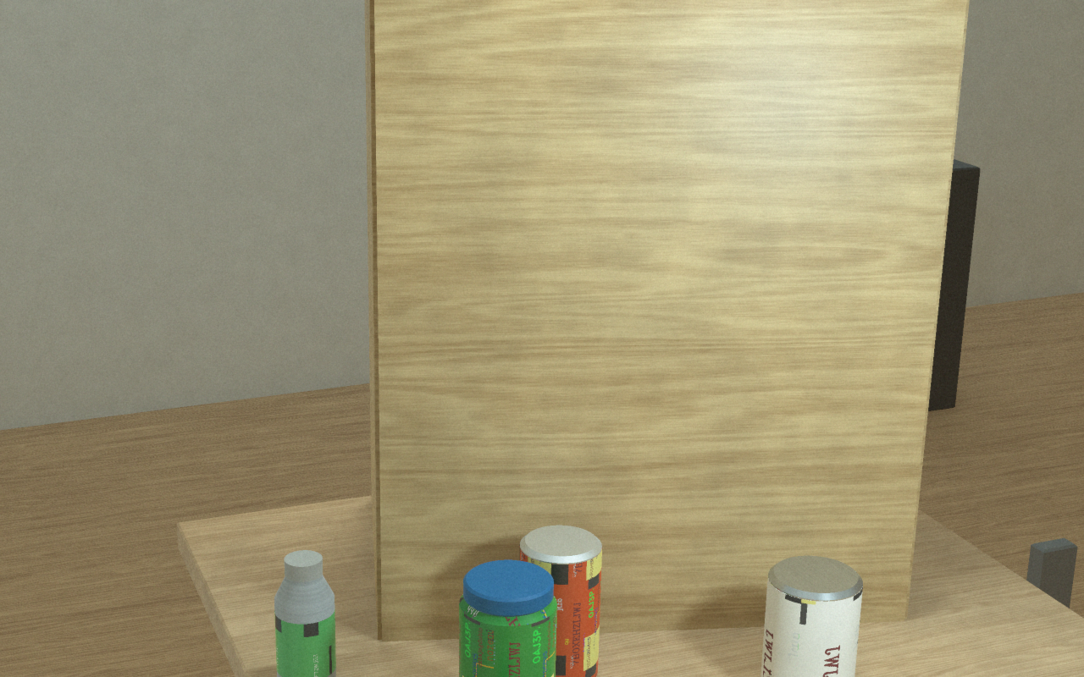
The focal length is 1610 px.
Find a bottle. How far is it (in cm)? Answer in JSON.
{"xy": [305, 619], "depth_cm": 125.9}
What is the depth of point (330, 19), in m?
3.771
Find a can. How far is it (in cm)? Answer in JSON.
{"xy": [571, 592], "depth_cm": 126.5}
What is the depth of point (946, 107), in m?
1.283
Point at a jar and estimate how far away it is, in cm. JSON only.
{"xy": [507, 621], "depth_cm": 117.7}
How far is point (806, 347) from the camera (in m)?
1.333
